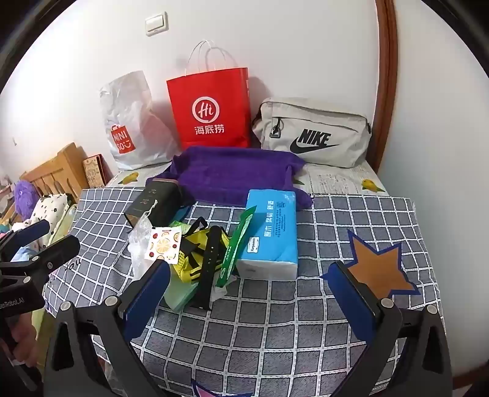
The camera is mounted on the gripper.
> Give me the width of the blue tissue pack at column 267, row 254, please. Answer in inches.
3.0
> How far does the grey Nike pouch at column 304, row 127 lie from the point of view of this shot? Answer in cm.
48.0
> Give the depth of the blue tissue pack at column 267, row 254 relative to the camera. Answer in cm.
25.1
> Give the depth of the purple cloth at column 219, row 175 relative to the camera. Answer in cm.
49.6
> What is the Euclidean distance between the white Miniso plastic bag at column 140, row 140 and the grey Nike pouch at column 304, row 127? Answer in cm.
49.2
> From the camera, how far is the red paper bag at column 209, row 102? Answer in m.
0.478
